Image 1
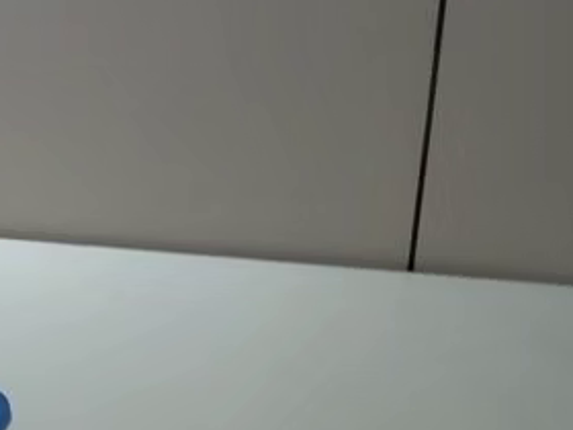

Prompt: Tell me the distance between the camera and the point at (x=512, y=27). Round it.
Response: 0.50 metres

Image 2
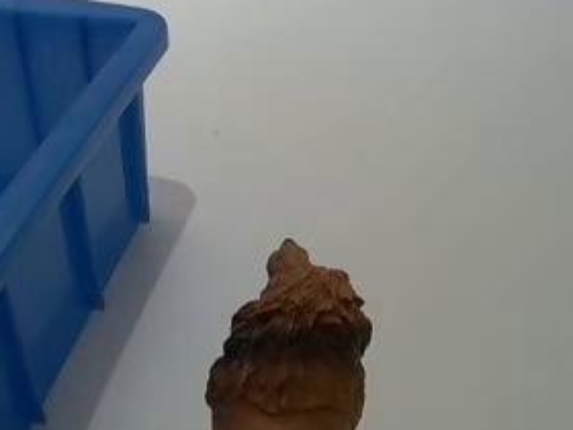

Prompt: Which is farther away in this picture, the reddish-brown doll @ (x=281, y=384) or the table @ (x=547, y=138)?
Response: the table

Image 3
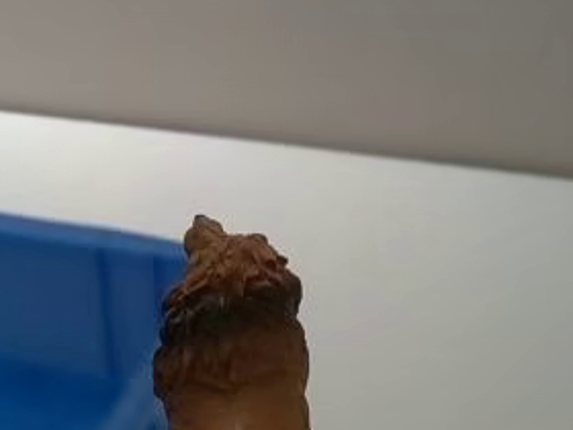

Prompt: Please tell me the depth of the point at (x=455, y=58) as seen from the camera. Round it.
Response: 0.52 metres

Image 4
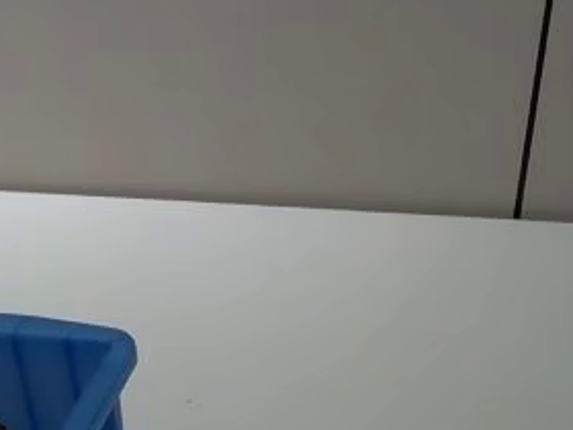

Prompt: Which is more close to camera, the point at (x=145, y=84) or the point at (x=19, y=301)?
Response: the point at (x=19, y=301)

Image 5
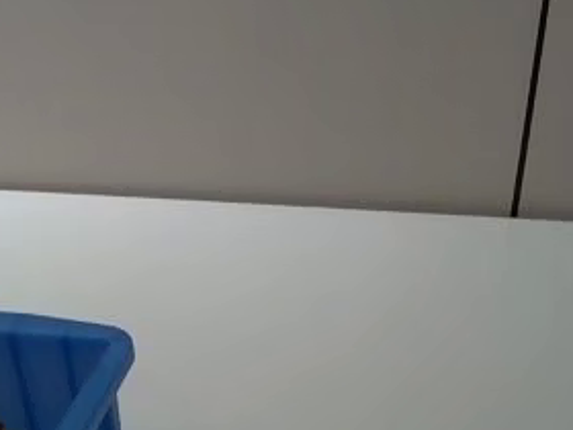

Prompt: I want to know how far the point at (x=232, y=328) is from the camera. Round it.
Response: 0.44 metres

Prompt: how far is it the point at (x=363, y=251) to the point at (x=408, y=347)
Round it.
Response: 0.10 metres

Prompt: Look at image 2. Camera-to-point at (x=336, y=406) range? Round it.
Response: 0.16 metres

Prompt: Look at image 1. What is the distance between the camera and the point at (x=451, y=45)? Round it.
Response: 0.51 metres

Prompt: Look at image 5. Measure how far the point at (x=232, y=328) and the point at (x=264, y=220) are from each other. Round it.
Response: 0.12 metres

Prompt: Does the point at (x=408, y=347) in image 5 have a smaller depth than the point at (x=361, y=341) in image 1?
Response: yes

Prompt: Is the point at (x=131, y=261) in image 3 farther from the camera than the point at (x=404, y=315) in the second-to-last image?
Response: no

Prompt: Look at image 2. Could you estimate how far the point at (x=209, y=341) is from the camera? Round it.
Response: 0.25 metres

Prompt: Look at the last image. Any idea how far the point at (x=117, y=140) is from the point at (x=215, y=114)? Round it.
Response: 0.08 metres

